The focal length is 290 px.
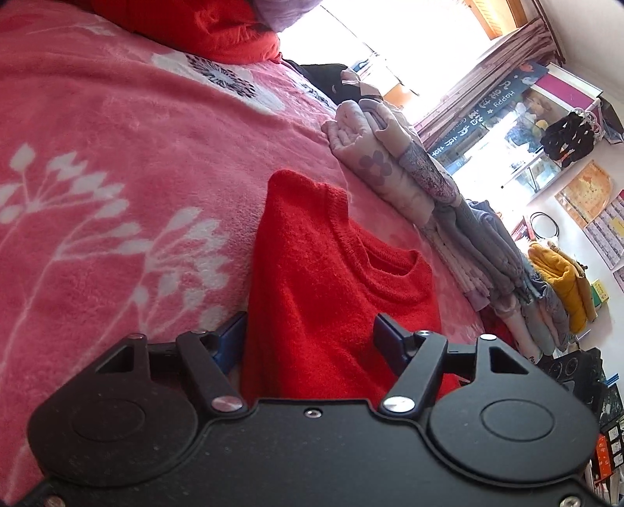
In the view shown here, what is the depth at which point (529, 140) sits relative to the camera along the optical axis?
1515 mm

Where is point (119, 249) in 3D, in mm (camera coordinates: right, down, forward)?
(-87, -1, 109)

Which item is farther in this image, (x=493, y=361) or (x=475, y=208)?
(x=475, y=208)

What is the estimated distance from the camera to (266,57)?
499 mm

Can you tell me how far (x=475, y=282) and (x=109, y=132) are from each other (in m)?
0.579

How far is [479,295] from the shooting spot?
497 mm

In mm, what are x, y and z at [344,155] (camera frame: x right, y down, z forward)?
(44, -137, 400)

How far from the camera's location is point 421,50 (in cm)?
256.0

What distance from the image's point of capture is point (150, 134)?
0.521 feet

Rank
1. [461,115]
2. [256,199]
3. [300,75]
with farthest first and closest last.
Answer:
[461,115]
[300,75]
[256,199]

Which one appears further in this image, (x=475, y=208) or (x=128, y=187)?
(x=475, y=208)

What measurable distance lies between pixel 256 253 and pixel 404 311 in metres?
0.116

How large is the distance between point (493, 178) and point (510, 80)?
96.8 centimetres

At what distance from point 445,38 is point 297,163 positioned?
138.75 inches

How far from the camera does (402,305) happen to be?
203mm

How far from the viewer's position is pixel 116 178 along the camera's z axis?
4.90 inches

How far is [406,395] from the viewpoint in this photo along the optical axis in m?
0.063

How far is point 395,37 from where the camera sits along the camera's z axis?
2503 mm

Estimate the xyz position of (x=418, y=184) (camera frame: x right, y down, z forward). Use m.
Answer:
(0.172, -0.109, 0.445)

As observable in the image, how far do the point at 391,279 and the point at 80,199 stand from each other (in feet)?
0.675

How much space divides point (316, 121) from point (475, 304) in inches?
18.01

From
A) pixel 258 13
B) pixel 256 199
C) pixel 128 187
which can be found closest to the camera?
pixel 128 187
